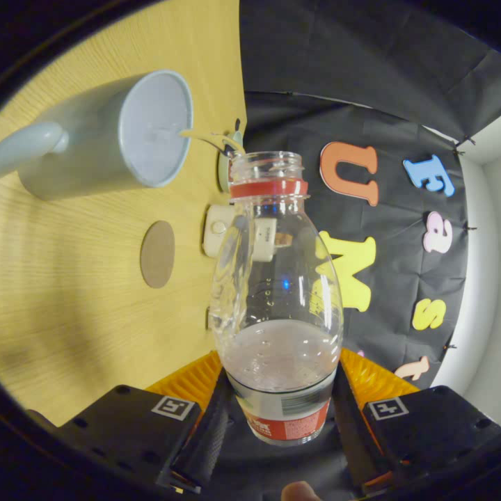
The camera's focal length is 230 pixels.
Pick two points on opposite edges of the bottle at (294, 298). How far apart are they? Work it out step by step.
Real span ≈ 5.7 cm
Endpoints: (211, 298), (341, 298)
Apparent span = 341 - 211 = 130 px
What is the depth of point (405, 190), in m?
1.014
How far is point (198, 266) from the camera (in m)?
0.457
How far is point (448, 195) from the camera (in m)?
1.104
